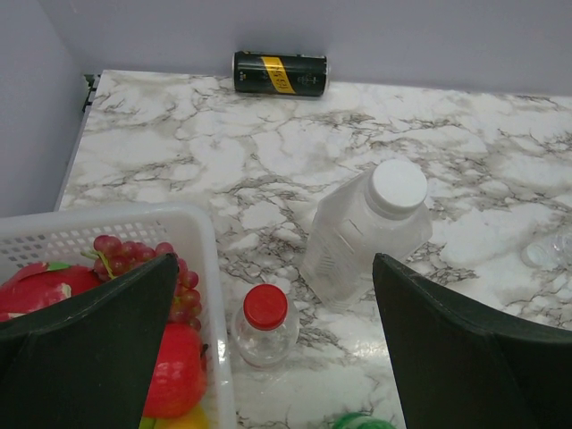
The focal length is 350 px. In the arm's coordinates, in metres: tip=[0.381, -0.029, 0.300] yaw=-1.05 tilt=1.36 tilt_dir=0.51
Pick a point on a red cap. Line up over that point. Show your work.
Red cap: pixel (264, 301)
Going straight down, the gripper lands at: (266, 316)
Error right in the image: about -0.002 m
Error up in the image: about 0.010 m
Image right, in the arm's axes = (cos(yaw), sin(yaw)) = (cos(-1.05), sin(-1.05)) = (0.498, -0.867)
Image up, in the arm's axes = (-sin(yaw), cos(yaw)) = (0.867, 0.498)
Move = error right * image right + error up * image up = -0.002 * (0.498, -0.867) + 0.010 * (0.867, 0.498) = (0.008, 0.007) m
Target = tip + move = (0.381, -0.029) + (0.008, 0.007) = (0.389, -0.022) m
Length of the move = sqrt(0.008^2 + 0.007^2) = 0.011 m
Lined up already (within 0.02 m)? 0.011 < 0.02, so yes
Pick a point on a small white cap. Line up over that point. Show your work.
Small white cap: pixel (398, 182)
Going straight down, the gripper lands at: (266, 316)
Error right in the image: about 0.084 m
Error up in the image: about 0.078 m
Image right, in the arm's axes = (cos(yaw), sin(yaw)) = (cos(-1.05), sin(-1.05)) = (0.498, -0.867)
Image up, in the arm's axes = (-sin(yaw), cos(yaw)) = (0.867, 0.498)
Move = error right * image right + error up * image up = 0.084 * (0.498, -0.867) + 0.078 * (0.867, 0.498) = (0.109, -0.034) m
Target = tip + move = (0.381, -0.029) + (0.109, -0.034) = (0.490, -0.063) m
Length of the move = sqrt(0.109^2 + (-0.034)^2) = 0.114 m
Lined up already (within 0.02 m)? 0.114 >= 0.02, so no
